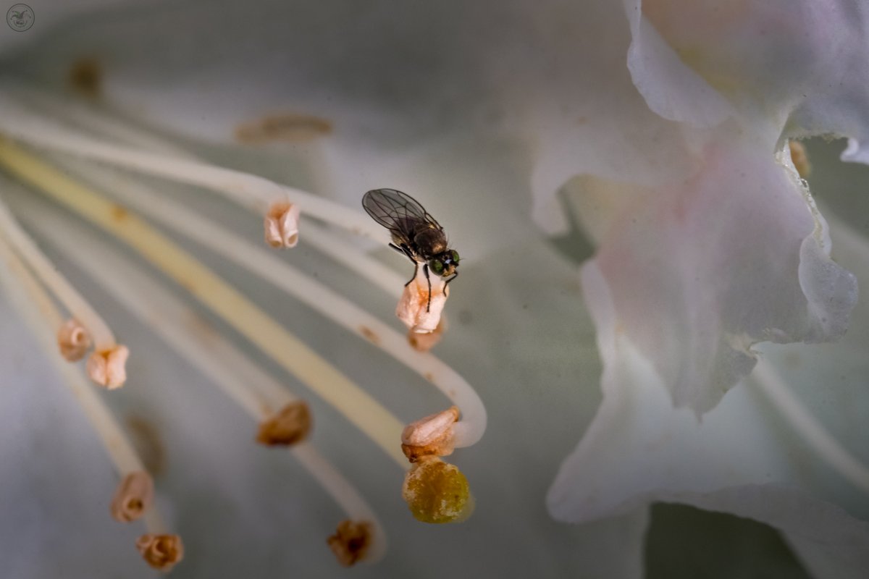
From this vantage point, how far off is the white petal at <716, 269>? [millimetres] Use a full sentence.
The white petal at <716, 269> has a depth from the camera of 55 mm.
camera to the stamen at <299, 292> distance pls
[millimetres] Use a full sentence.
The stamen at <299, 292> appears at a camera distance of 61 mm.
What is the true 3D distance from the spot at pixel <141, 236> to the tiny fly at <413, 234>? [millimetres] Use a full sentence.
Between the spot at pixel <141, 236> and the tiny fly at <413, 234>, the distance is 11 mm.
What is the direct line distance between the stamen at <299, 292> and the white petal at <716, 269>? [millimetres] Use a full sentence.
The vector from the stamen at <299, 292> to the white petal at <716, 269> has a length of 16 mm.
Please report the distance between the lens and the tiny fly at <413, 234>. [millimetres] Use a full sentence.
Along the camera's viewing axis, the tiny fly at <413, 234> is 57 mm out.
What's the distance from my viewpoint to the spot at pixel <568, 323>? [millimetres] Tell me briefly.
The depth of the spot at pixel <568, 323> is 60 mm.
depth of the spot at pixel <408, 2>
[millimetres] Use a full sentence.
Along the camera's viewing axis, the spot at pixel <408, 2> is 58 mm out.
